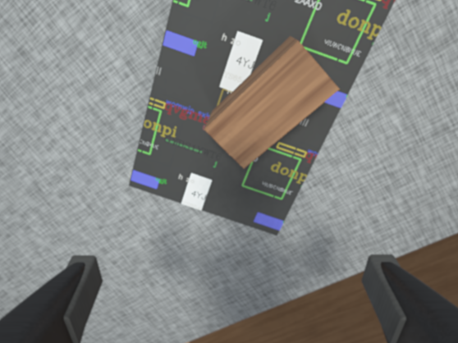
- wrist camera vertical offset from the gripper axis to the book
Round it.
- up by 2 inches
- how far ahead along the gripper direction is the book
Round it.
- approximately 5 inches
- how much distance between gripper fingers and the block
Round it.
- approximately 4 inches
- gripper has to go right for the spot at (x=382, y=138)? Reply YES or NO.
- YES
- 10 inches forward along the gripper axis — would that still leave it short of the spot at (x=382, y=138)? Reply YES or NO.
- NO
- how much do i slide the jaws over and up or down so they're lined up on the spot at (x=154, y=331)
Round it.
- left by 3 inches and down by 10 inches
